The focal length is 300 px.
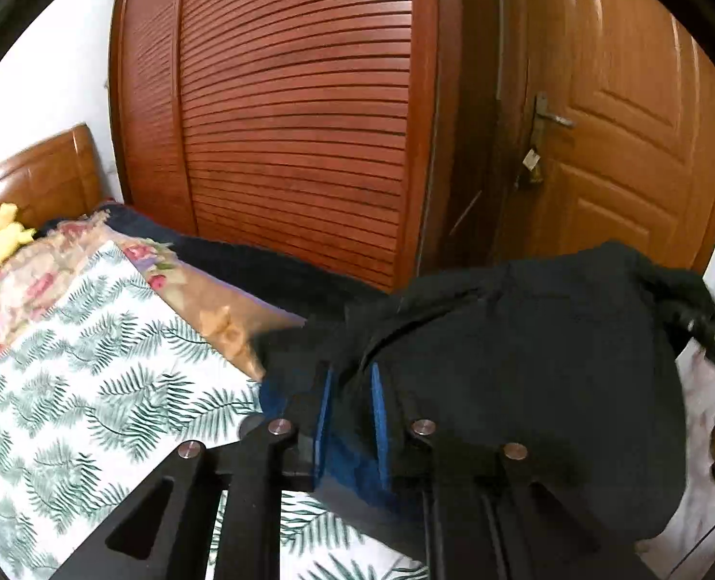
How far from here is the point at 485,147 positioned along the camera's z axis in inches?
26.09

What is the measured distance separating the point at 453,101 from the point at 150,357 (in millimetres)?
616

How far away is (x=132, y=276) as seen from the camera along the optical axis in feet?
1.644

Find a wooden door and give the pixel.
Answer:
[627, 143]

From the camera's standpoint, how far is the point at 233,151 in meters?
0.576

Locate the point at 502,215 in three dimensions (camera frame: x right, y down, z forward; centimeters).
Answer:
(47.0, -24.4, 86.7)

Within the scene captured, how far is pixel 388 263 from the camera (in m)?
0.529

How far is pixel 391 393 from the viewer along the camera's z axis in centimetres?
9.7

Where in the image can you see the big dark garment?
(531, 360)

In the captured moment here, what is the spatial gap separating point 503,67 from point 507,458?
96.9cm

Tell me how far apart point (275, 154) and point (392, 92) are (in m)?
0.265

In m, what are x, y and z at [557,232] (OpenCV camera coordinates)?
(0.651, -0.191, 0.800)

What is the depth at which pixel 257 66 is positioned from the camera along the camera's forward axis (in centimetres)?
42.9

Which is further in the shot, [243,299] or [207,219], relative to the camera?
[207,219]

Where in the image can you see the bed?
(87, 370)

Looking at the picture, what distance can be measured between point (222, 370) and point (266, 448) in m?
0.353

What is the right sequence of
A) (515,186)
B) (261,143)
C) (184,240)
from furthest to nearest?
1. (515,186)
2. (184,240)
3. (261,143)

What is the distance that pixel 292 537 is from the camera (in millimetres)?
218

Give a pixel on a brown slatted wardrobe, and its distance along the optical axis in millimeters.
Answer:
[290,119], 467 millimeters

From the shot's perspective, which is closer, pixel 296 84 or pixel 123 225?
pixel 296 84

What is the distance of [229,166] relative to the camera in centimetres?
60.5
